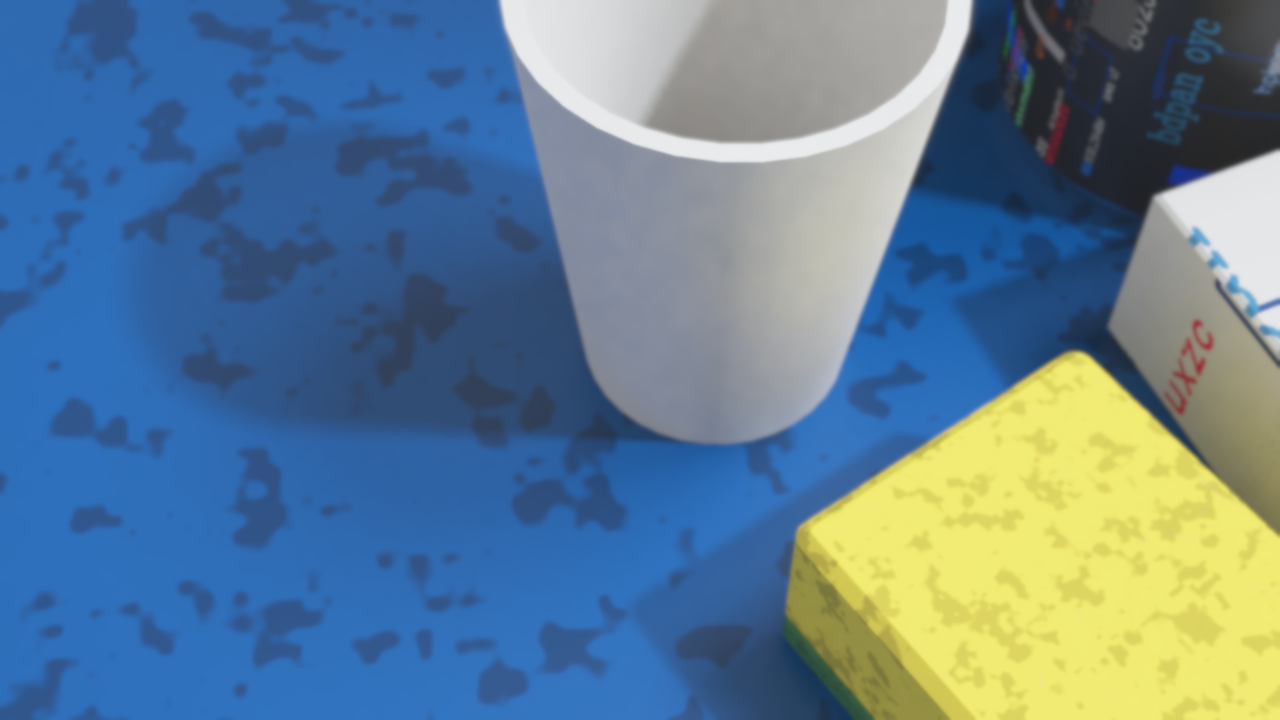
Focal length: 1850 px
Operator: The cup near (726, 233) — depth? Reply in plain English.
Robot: I'd say 25 cm.
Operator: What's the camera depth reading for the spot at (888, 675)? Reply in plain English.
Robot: Estimated at 26 cm.
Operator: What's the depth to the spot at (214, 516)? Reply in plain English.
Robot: 30 cm from the camera.
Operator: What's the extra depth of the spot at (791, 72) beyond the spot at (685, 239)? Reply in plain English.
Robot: The spot at (791, 72) sits 5 cm further back.
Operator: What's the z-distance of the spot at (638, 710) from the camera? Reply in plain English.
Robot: Looks like 28 cm.
